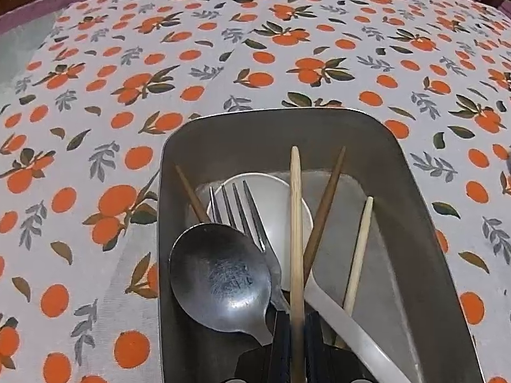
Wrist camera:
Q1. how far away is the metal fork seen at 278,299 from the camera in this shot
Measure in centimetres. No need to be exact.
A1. 15 cm

